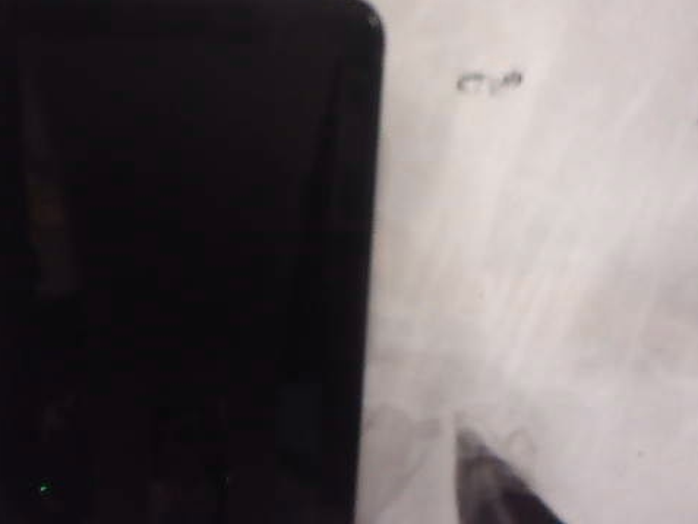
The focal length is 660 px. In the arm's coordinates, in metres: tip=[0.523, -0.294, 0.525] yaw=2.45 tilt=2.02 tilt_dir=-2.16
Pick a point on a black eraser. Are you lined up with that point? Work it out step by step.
Black eraser: pixel (171, 248)
Spot straight below the gripper: (199, 440)
Offset right in the image ≈ -0.010 m
Offset up in the image ≈ 0.005 m
Image right, in the arm's axes = (cos(yaw), sin(yaw)) = (cos(2.45), sin(2.45)) = (-0.770, 0.638)
Image up, in the arm's axes = (-sin(yaw), cos(yaw)) = (-0.638, -0.770)
Move = offset right × image right + offset up × image up = -0.010 × (-0.770, 0.638) + 0.005 × (-0.638, -0.770) = (0.005, -0.010) m
Goal = tip + move = (0.523, -0.294) + (0.005, -0.010) = (0.528, -0.304) m
Distance to move = √(0.005² + (-0.010)²) = 0.011 m
Lined up (within 0.02 m)? 0.011 < 0.02, so yes
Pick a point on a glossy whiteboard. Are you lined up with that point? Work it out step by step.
Glossy whiteboard: pixel (543, 259)
Spot straight below the gripper: (199, 440)
Offset right in the image ≈ 0.055 m
Offset up in the image ≈ 0.028 m
Image right, in the arm's axes = (cos(yaw), sin(yaw)) = (cos(2.45), sin(2.45)) = (-0.770, 0.638)
Image up, in the arm's axes = (-sin(yaw), cos(yaw)) = (-0.638, -0.770)
Move = offset right × image right + offset up × image up = 0.055 × (-0.770, 0.638) + 0.028 × (-0.638, -0.770) = (-0.060, 0.014) m
Goal = tip + move = (0.523, -0.294) + (-0.060, 0.014) = (0.463, -0.280) m
Distance to move = √((-0.060)² + 0.014²) = 0.062 m
Lined up (within 0.02 m)? 0.062 ≥ 0.02, so no
